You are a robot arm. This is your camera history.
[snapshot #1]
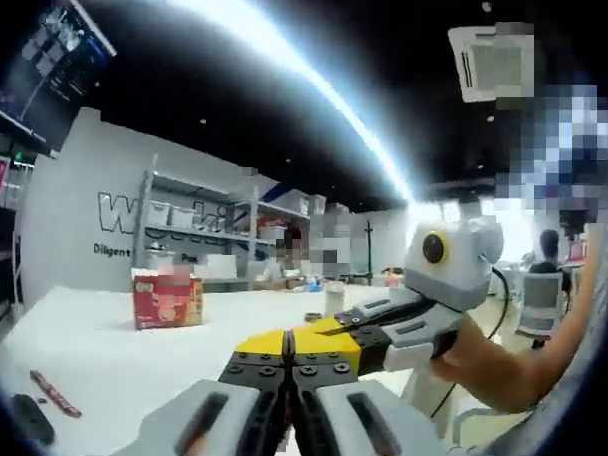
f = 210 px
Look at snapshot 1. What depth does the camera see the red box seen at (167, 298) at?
approximately 0.53 metres
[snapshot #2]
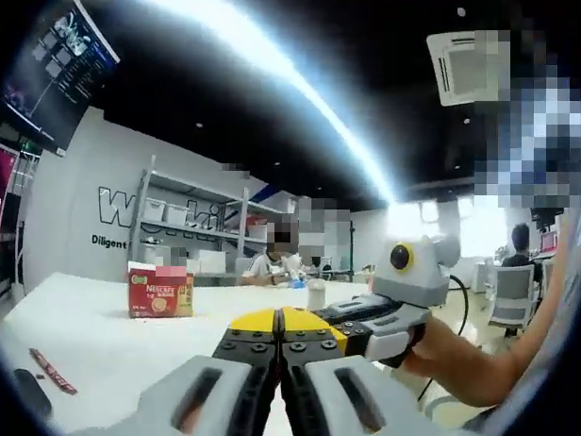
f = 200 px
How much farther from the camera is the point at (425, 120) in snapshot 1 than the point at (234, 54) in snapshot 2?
0.68 metres
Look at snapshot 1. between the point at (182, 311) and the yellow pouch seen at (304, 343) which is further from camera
the point at (182, 311)
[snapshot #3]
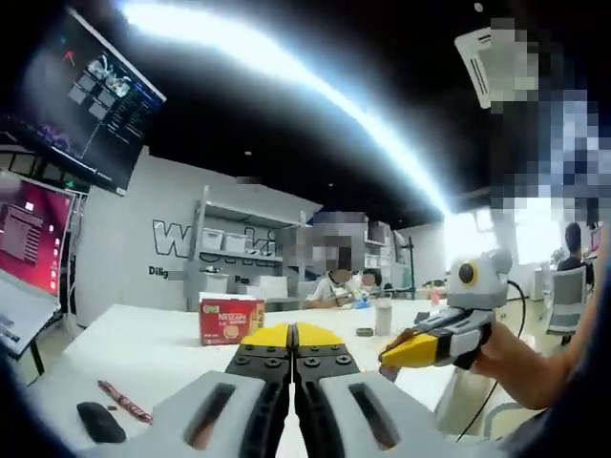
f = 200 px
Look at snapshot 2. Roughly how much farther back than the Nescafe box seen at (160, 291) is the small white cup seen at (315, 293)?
approximately 0.26 metres
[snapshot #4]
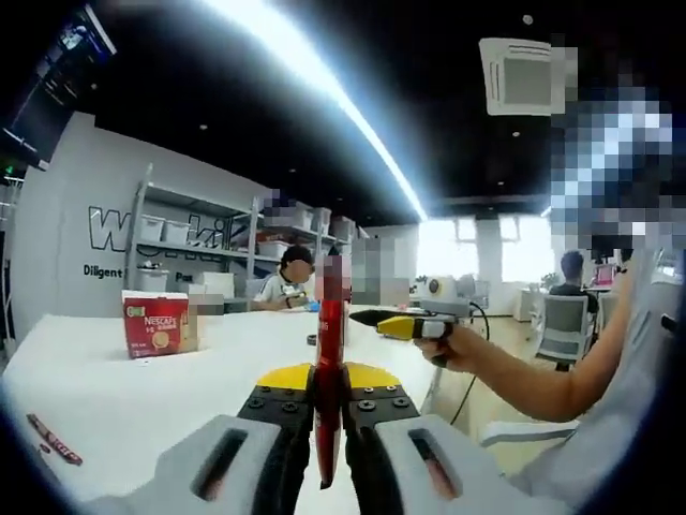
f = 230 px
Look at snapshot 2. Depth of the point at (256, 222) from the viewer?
approximately 3.79 metres
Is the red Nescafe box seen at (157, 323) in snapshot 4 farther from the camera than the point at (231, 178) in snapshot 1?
no
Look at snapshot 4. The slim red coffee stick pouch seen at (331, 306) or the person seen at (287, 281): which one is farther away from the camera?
the person
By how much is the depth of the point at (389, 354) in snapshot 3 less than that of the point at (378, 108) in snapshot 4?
1.89 metres
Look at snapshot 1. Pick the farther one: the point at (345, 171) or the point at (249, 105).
the point at (345, 171)
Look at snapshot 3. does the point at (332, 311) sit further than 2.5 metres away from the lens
no
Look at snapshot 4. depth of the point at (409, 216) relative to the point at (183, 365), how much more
approximately 5.23 metres
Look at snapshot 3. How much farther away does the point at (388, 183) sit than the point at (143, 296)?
approximately 1.51 metres
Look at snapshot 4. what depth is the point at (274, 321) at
approximately 1.19 metres
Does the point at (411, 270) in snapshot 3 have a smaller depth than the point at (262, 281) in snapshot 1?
no
